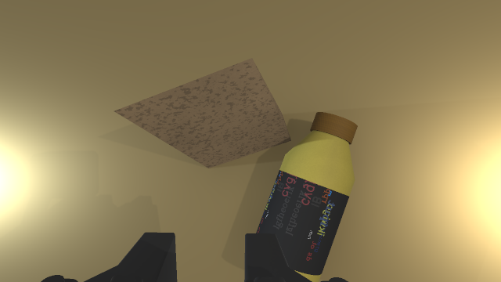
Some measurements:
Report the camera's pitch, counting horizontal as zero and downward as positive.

76 degrees.

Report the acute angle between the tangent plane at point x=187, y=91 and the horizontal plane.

79 degrees.

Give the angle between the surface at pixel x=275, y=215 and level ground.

38 degrees.

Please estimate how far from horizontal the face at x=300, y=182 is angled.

16 degrees.

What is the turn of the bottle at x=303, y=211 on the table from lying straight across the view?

69 degrees.

